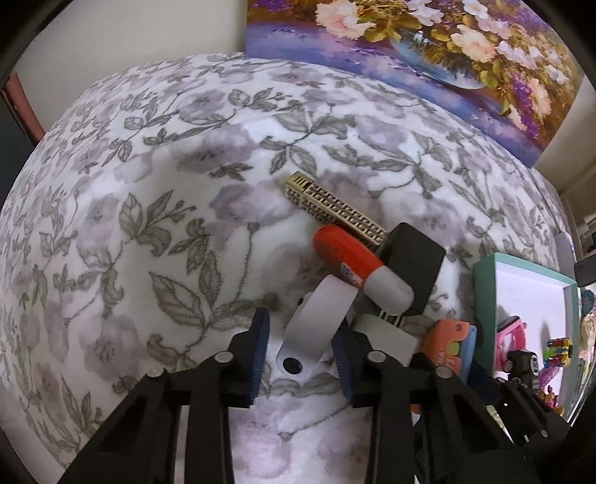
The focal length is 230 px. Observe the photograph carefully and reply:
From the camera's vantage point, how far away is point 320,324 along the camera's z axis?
10.1 cm

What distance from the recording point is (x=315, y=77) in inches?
10.00

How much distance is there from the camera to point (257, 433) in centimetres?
11.7

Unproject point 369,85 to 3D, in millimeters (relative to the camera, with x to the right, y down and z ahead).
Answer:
(107, -252, 258)

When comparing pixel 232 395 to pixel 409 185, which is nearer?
pixel 232 395

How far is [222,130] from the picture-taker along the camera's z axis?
18.2 centimetres

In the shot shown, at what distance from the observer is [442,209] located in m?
0.186

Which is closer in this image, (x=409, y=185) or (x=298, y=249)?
(x=298, y=249)

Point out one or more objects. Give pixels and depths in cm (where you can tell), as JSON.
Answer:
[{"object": "red glue stick", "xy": [358, 268], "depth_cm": 12.3}, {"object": "flower painting", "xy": [410, 56]}, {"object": "gold patterned bar", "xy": [335, 212], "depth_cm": 15.3}, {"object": "black charger", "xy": [414, 264], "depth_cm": 13.5}]

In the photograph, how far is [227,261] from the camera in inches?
6.16

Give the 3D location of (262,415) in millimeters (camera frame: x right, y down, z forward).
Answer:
(-23, 104, 122)

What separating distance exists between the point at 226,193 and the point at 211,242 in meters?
0.044

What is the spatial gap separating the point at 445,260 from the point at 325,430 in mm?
165

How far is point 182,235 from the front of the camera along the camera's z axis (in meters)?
0.160

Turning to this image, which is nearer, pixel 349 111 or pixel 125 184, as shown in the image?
pixel 125 184

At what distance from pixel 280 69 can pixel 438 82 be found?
9.93 inches

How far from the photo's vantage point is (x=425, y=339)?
144mm

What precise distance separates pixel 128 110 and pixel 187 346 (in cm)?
34.8
